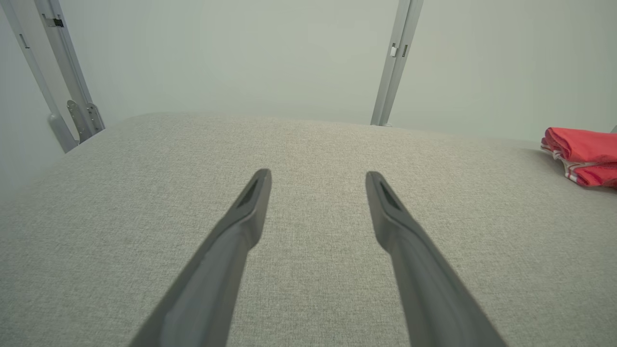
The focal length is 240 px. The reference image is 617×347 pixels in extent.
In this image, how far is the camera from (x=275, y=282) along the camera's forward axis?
0.647 feet

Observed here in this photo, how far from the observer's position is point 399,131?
482 mm

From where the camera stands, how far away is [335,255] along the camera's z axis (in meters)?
0.221

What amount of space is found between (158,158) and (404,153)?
1.214 ft

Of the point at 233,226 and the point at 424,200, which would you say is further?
the point at 424,200

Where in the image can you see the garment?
(585, 154)

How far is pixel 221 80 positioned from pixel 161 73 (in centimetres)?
18.0

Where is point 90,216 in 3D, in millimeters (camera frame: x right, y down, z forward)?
(-225, 52, 230)

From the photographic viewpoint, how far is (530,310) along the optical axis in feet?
0.643

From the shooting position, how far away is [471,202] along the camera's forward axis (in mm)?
292

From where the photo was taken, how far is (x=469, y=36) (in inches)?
26.49

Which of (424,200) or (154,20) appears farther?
(154,20)

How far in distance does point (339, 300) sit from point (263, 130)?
0.992 feet

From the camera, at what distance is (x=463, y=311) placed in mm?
54

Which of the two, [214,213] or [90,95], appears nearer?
[214,213]

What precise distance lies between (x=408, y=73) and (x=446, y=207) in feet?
1.910

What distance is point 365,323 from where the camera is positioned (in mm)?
180

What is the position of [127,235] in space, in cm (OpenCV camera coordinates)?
(-17.4, 6.7, 21.7)
